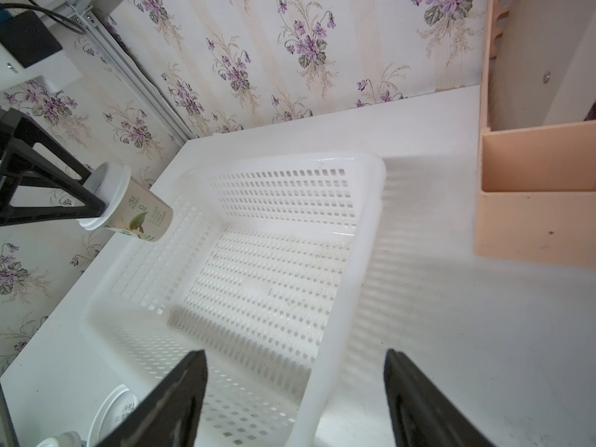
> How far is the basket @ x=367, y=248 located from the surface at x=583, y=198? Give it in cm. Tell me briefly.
Looks like 13.9 centimeters.
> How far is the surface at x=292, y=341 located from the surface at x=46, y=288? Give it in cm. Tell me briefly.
Looks like 69.5 centimeters.
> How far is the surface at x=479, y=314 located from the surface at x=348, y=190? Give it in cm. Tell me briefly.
Looks like 16.8 centimeters.
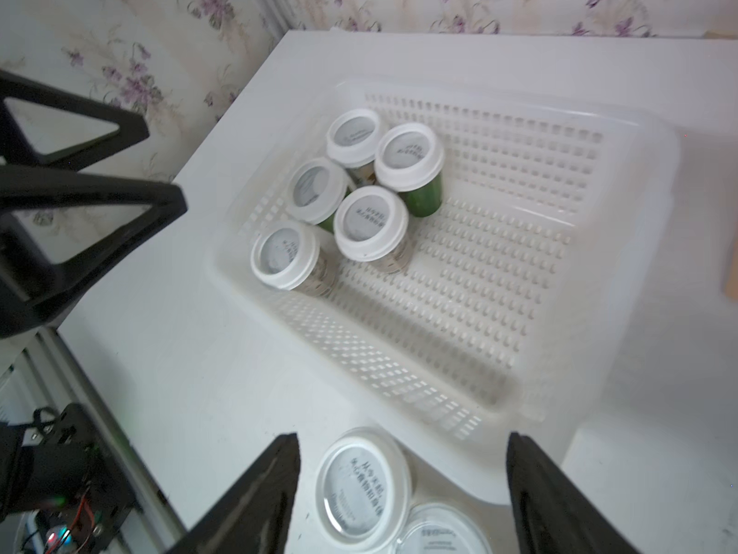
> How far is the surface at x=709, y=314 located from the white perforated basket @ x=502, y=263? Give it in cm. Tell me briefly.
Looks like 16.4 centimeters.
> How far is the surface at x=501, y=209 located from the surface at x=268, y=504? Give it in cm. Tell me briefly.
Looks like 32.7 centimeters.
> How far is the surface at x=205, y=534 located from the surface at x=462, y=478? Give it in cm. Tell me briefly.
Looks like 14.3 centimeters.
